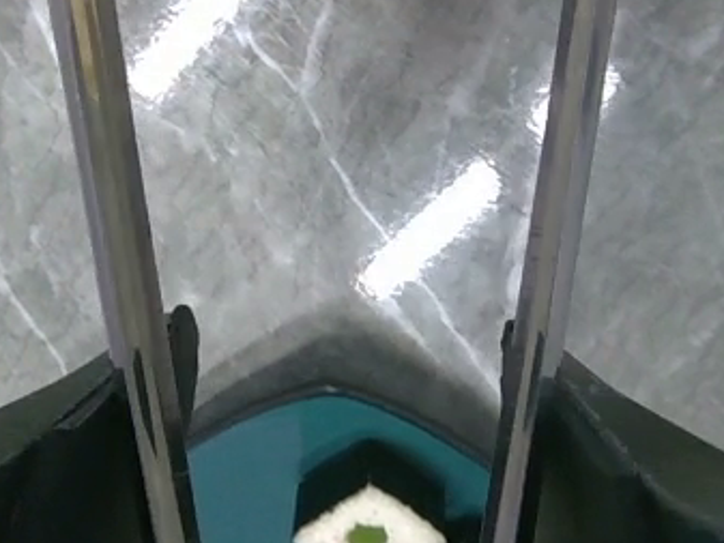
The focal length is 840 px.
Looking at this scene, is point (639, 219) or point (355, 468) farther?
point (355, 468)

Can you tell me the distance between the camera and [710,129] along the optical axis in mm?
238

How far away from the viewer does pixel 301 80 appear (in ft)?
0.793

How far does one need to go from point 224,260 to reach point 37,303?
69 millimetres

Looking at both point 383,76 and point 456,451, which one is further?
point 456,451

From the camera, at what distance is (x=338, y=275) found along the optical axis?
0.273 meters

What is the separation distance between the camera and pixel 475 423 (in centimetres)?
29.8

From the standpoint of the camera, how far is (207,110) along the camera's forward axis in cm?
24.9

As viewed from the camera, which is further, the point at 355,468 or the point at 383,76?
the point at 355,468

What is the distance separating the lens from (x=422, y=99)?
24.1cm

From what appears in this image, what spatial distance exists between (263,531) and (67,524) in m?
0.231

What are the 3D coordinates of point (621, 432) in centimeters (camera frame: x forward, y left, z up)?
(9.3, -2.9, -1.8)

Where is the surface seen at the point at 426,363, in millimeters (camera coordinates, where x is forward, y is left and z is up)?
(287, -22, -31)

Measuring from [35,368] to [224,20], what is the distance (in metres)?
0.147

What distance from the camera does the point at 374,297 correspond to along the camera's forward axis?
27.6cm

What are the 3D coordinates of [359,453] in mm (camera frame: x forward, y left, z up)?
(283, 0, -60)

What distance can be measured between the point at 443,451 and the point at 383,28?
0.138 metres

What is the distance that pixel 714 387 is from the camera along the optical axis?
0.283 m

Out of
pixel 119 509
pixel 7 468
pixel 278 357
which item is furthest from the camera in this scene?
pixel 278 357

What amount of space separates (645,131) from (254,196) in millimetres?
119

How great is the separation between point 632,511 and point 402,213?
0.190 meters

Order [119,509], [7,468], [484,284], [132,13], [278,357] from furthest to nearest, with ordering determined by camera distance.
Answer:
[278,357]
[484,284]
[132,13]
[119,509]
[7,468]

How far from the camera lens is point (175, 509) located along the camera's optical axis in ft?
0.417
